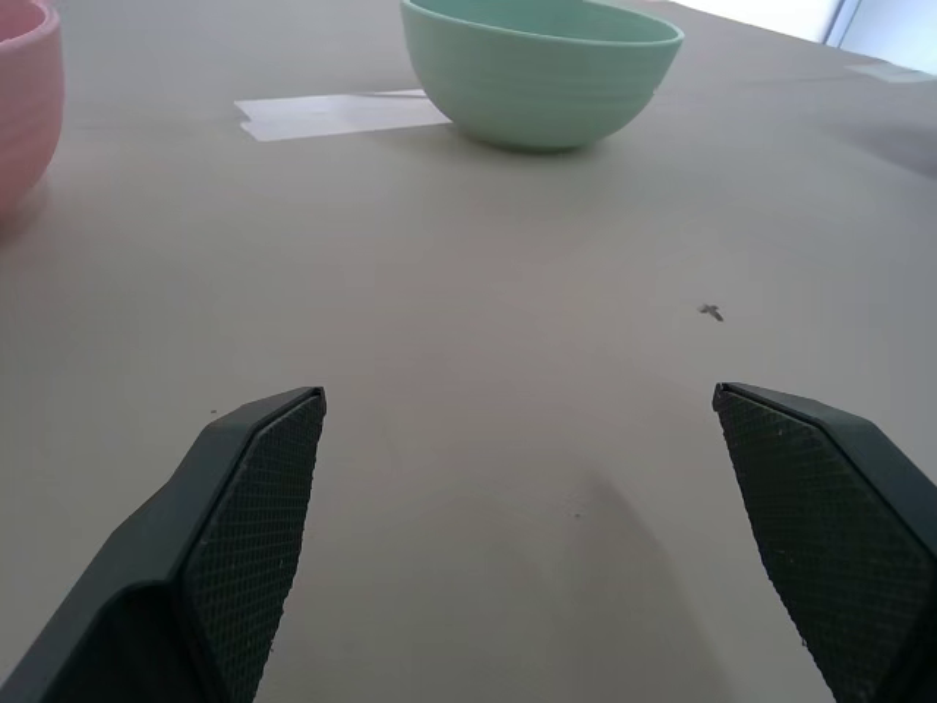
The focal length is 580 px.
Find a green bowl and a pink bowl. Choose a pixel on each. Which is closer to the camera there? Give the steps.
Green bowl: at (538, 68), depth ≈ 25.0 cm
Pink bowl: at (25, 93), depth ≈ 17.5 cm
Compare the depths: 17.5 < 25.0
Closer to the camera: pink bowl
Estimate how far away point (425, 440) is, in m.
0.14
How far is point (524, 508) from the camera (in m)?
0.13
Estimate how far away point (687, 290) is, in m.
0.21
